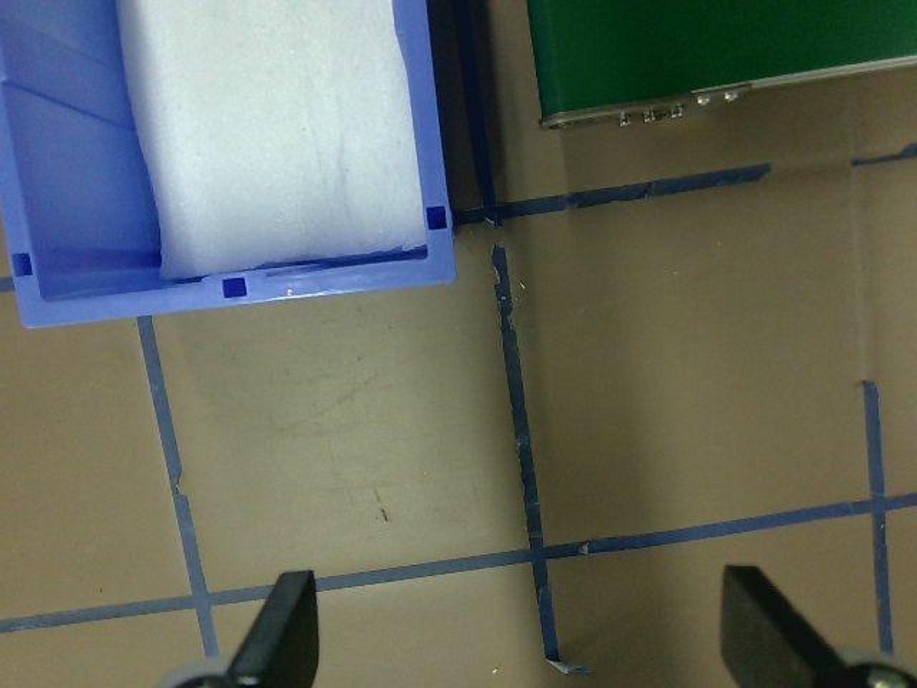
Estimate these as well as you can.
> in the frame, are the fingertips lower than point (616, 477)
Yes
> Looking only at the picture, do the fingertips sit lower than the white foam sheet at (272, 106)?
Yes
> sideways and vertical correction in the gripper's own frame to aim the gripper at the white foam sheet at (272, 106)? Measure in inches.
Left 5.0 inches; up 6.8 inches
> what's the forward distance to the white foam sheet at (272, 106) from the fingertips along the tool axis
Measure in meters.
Roughly 0.254 meters
